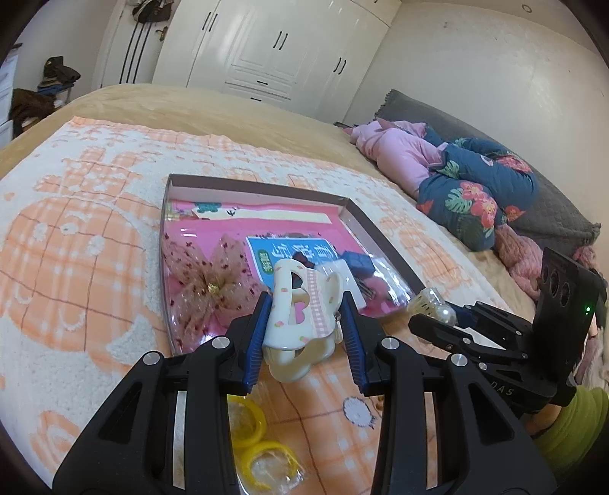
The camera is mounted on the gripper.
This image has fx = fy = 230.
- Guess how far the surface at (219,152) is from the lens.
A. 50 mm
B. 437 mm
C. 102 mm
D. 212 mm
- B.
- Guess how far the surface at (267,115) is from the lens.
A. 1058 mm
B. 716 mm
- A.
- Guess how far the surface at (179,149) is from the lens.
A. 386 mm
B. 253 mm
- A.
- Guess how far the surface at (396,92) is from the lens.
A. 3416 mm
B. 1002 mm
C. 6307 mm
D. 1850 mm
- D.
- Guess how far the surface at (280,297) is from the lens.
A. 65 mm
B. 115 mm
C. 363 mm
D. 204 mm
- B.
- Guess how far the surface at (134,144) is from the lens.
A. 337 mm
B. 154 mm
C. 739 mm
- A.
